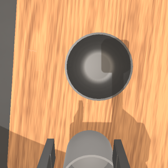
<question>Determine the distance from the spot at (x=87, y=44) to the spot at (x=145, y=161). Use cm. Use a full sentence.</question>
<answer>Measured point to point, the spot at (x=87, y=44) and the spot at (x=145, y=161) are 23.6 cm apart.</answer>
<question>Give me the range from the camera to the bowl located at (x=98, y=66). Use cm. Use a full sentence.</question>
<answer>The distance between the lens and the bowl located at (x=98, y=66) is 32.8 cm.</answer>
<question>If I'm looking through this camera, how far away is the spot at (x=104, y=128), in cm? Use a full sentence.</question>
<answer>In this image, the depth of the spot at (x=104, y=128) is roughly 34.5 cm.</answer>
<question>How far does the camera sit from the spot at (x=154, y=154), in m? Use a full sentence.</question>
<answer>The distance between the lens and the spot at (x=154, y=154) is 0.351 m.</answer>
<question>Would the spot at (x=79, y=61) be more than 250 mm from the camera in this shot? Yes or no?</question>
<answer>yes</answer>
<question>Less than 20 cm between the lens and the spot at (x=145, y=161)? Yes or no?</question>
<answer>no</answer>
